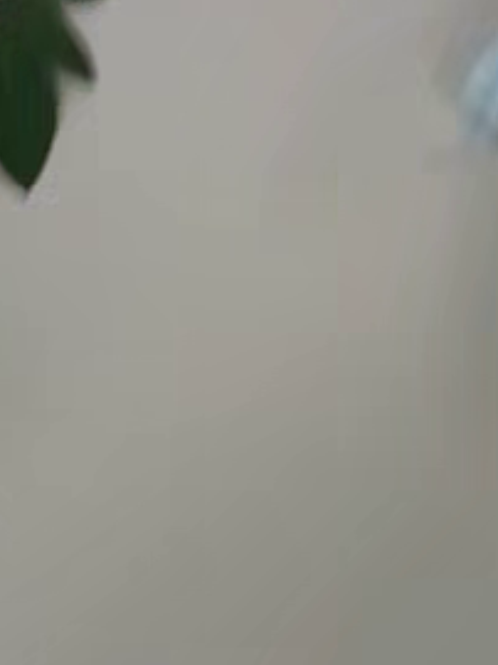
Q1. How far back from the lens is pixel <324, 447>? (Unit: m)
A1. 0.399

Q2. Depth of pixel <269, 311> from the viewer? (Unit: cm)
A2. 42.0

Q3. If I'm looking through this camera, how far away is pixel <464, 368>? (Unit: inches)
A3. 16.7

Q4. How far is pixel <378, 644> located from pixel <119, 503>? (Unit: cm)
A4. 11.5

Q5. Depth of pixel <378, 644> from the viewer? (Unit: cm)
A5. 36.9

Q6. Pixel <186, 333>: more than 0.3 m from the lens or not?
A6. Yep

